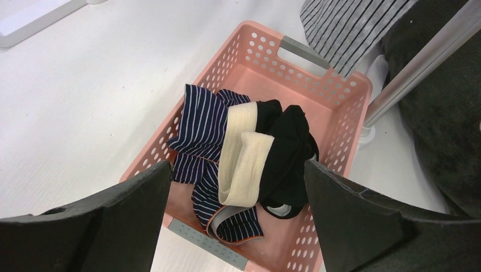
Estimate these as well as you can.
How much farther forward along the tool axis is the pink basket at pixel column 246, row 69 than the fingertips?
10.8 in
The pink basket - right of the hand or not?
yes
